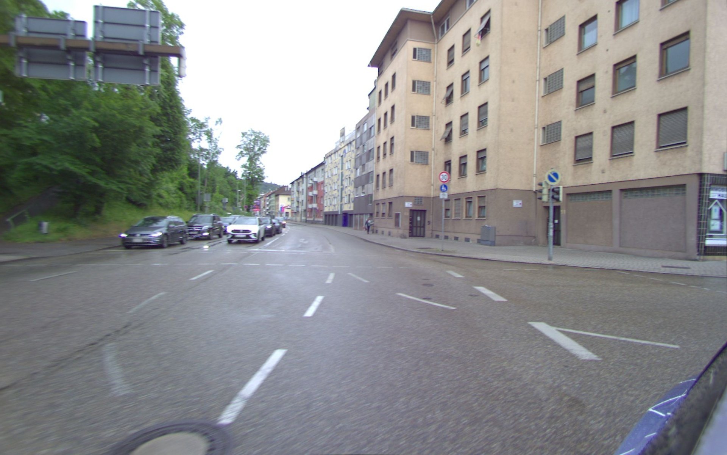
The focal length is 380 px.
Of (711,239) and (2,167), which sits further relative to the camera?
(2,167)

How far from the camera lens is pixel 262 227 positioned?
2293 cm

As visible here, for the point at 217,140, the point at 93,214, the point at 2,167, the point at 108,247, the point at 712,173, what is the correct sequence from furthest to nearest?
the point at 217,140
the point at 93,214
the point at 2,167
the point at 108,247
the point at 712,173

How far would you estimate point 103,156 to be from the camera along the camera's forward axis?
24482 mm

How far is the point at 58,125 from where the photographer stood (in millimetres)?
19357

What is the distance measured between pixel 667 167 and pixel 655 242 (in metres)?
3.03

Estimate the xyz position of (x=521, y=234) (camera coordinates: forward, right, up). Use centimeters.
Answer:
(2285, 989, -67)

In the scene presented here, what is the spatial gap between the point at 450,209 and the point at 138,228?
21.2 meters

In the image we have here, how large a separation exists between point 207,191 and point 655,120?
49.8 m

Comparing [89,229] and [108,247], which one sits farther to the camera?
[89,229]

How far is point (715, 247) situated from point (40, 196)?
36.2 meters

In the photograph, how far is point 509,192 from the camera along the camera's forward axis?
2268cm

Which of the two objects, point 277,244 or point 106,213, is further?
point 106,213

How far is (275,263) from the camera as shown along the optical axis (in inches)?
445

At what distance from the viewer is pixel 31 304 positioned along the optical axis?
599 centimetres

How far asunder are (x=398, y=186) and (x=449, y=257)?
17820 millimetres

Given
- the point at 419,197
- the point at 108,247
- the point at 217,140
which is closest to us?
the point at 108,247

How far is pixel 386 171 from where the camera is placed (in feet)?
119

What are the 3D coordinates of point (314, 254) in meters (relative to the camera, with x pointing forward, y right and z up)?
(14.53, -1.72, -1.18)

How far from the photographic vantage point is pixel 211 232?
24080mm

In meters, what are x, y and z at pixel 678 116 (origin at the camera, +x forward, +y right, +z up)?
(15.16, 12.89, 4.12)

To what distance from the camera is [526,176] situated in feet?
74.9

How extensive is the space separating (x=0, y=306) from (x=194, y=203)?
4693cm
